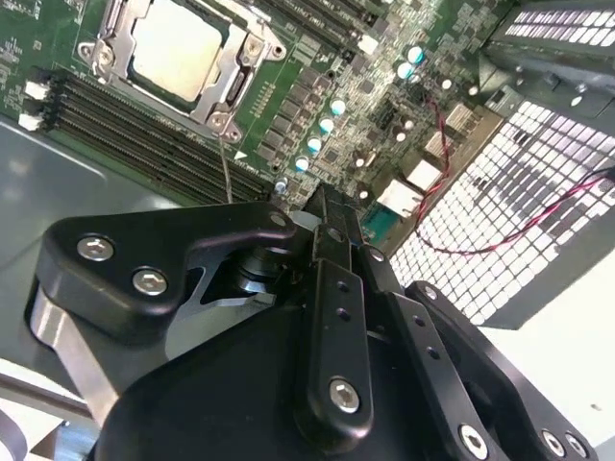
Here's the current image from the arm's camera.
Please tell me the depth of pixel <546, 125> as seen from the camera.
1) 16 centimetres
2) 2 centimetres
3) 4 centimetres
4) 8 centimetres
1)
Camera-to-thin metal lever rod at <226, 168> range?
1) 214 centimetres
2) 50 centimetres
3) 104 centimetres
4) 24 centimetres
4)
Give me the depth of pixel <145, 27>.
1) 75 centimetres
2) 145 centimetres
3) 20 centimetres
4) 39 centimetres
3)
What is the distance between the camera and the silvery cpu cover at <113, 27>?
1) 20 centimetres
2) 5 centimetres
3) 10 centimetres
1)
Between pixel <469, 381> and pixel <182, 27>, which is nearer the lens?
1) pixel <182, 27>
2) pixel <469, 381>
2)
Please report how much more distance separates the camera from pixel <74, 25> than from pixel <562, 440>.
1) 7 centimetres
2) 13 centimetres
2)
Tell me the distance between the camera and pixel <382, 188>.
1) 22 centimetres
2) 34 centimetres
1)
